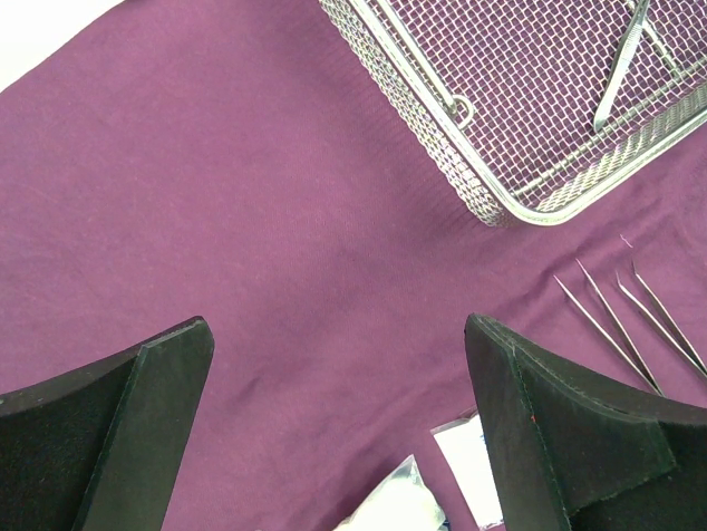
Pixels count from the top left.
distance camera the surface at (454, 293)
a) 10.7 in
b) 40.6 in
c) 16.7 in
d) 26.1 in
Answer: a
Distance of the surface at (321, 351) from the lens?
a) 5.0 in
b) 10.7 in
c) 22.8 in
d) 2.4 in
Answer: b
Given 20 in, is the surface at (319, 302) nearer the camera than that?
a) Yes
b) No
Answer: a
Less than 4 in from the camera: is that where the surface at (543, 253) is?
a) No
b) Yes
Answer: a
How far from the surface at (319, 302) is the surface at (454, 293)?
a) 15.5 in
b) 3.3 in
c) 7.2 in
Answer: b
